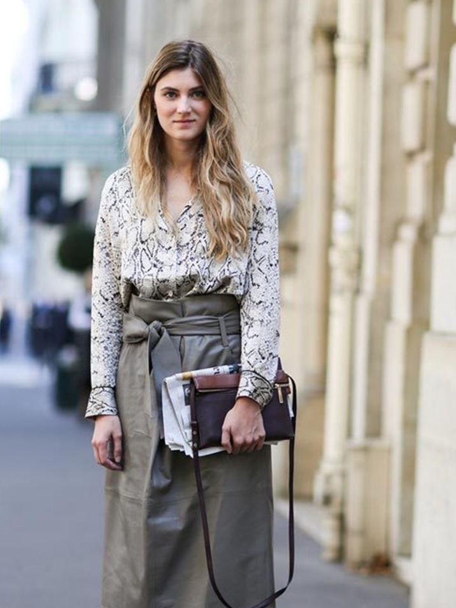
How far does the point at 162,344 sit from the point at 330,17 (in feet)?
23.9

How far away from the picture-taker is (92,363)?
465 cm

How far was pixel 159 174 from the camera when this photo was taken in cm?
456

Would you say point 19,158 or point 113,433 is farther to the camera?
point 19,158

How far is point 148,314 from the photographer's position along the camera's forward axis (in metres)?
4.56

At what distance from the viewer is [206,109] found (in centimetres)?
453

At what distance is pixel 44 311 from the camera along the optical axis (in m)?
40.1

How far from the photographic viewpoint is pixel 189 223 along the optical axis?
449cm

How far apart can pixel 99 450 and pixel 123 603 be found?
0.42m

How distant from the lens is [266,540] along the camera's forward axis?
4504mm

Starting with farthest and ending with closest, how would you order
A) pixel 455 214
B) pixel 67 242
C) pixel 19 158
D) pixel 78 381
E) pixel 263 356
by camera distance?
pixel 67 242
pixel 78 381
pixel 19 158
pixel 455 214
pixel 263 356

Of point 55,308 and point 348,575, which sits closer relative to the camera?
point 348,575

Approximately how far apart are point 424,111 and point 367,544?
7.32 ft

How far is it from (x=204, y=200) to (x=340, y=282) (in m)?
4.85

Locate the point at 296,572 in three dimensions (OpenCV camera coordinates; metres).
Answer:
(0.35, 1.36, 8.50)

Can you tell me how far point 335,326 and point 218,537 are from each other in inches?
197

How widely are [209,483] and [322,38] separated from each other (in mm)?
7517

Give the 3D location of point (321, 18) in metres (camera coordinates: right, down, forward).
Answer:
(0.64, -1.95, 11.45)

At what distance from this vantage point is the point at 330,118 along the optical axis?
38.3 ft

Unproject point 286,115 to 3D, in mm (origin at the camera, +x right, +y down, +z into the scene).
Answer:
(472, -1526, 13555)

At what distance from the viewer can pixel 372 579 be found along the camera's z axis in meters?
8.35

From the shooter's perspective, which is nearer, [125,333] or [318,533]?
[125,333]

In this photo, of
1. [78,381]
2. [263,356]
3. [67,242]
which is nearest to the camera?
[263,356]
